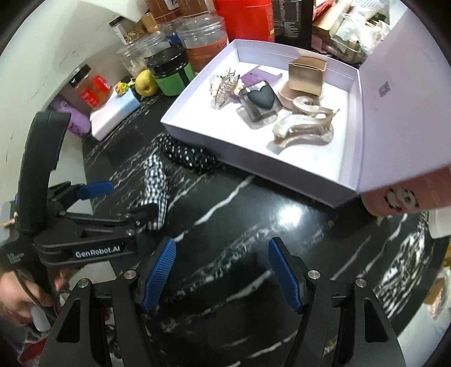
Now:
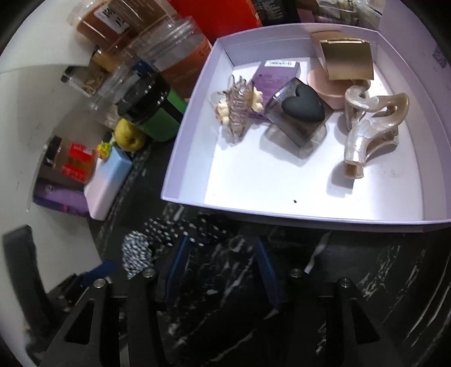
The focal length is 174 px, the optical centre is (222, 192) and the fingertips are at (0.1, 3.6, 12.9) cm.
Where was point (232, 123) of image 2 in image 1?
[218, 96]
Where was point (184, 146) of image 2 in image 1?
[184, 99]
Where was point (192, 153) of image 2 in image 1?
[186, 104]
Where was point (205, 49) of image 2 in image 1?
[222, 44]
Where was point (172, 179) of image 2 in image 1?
[170, 113]
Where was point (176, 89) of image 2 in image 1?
[192, 64]
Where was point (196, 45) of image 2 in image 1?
[218, 39]
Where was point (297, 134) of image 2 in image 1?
[252, 113]
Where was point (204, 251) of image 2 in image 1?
[170, 169]
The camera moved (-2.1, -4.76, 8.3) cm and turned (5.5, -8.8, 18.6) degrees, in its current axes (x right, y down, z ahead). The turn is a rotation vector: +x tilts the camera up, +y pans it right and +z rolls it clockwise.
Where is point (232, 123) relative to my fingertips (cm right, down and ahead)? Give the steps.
In image 1: (218, 96)
Lens distortion: too large to triangulate
Estimated depth ≈ 14.9 cm
Right of the camera ≈ 0.9 cm
Down from the camera ≈ -6.3 cm
Offset = (right, down, depth) - fingertips = (0.9, -6.3, 14.9) - (0.1, 3.6, 12.9) = (0.8, -9.9, 2.0) cm
Would closing now pinch that exact spot? no
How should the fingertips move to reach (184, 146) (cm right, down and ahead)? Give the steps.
In image 1: (184, 99)
Lens distortion: too large to triangulate
Estimated depth ≈ 13.4 cm
Right of the camera ≈ -3.1 cm
Down from the camera ≈ -3.7 cm
Offset = (right, down, depth) - fingertips = (-3.1, -3.7, 13.4) - (0.1, 3.6, 12.9) = (-3.2, -7.3, 0.5) cm
Would closing now pinch that exact spot? no
